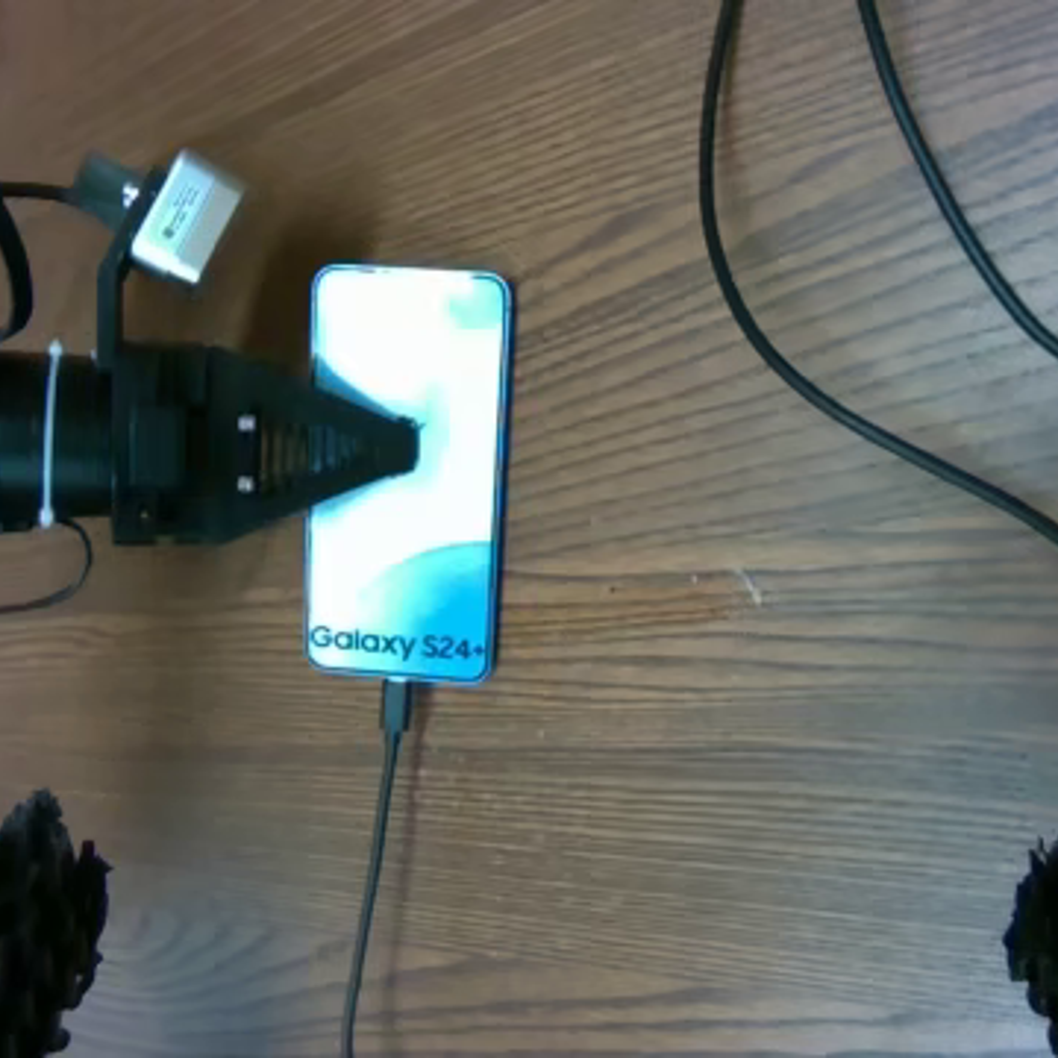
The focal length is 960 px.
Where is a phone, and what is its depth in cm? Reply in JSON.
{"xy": [409, 324], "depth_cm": 37.1}
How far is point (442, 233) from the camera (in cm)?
37.5
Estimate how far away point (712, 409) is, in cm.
32.9
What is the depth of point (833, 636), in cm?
31.7
